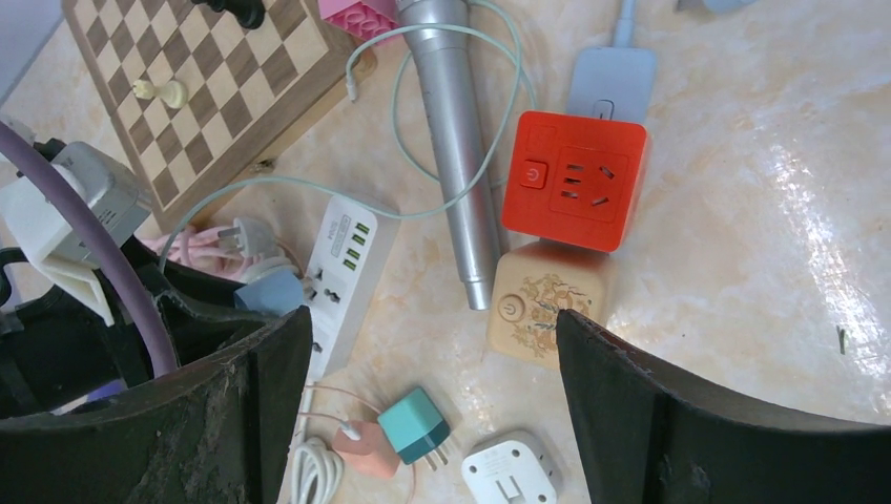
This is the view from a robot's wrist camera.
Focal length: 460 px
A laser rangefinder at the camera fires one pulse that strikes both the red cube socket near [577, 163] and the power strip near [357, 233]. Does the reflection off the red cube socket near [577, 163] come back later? no
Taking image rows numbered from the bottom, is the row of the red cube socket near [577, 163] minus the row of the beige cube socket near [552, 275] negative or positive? positive
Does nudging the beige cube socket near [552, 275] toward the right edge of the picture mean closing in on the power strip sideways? no
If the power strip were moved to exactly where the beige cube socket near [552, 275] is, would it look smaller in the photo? no
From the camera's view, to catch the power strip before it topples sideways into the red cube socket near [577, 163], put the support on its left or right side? right
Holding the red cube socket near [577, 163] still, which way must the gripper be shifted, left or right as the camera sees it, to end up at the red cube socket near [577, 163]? right
